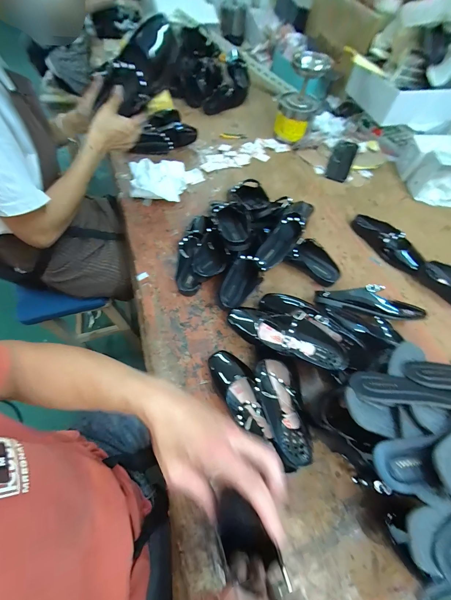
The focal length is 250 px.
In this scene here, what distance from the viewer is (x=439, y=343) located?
1.940ft

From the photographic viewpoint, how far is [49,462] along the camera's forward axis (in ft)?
1.025

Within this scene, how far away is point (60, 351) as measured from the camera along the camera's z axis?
1.077 feet

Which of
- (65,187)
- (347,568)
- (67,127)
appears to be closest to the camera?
(347,568)

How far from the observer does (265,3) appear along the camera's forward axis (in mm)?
1448

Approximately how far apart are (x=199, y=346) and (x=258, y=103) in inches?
42.98

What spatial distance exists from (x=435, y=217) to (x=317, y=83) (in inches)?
30.82

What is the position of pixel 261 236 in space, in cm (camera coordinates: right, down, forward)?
(9.3, -16.3, 65.1)

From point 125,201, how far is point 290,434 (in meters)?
0.695

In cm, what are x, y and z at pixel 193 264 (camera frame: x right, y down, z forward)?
(-7.3, -8.1, 57.3)

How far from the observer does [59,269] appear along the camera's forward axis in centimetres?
64.8

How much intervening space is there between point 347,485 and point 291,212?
0.556m

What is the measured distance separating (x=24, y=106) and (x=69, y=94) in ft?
4.236

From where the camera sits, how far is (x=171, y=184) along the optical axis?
736 millimetres

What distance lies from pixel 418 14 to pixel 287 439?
1.221 meters

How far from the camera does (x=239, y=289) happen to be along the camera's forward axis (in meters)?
0.572

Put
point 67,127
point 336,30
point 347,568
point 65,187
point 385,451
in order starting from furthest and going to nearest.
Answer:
point 336,30 > point 67,127 > point 65,187 > point 347,568 > point 385,451

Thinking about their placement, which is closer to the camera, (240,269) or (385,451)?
(385,451)

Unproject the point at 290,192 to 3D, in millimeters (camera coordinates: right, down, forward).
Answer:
(207, -341, 800)

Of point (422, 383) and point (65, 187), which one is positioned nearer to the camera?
point (422, 383)

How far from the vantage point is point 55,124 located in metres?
0.630

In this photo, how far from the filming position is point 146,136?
0.801 m

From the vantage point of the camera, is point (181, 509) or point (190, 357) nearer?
point (181, 509)
